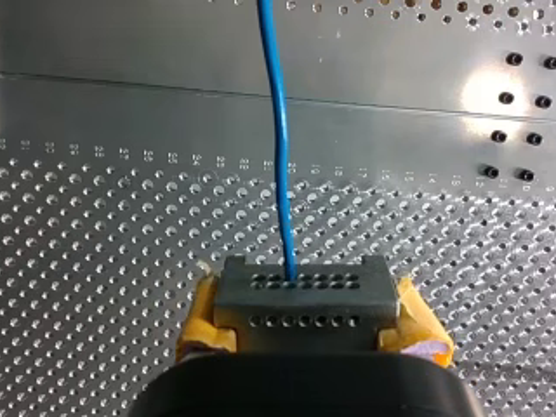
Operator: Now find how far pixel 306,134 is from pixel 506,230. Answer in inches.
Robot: 7.6 in
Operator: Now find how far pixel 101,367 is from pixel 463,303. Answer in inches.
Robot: 13.5 in
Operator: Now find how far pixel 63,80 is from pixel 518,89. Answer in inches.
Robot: 14.3 in
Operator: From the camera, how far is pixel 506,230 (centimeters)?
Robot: 45.1 cm
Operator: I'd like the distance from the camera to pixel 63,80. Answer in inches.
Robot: 16.8 in
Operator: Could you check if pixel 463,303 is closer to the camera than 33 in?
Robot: yes
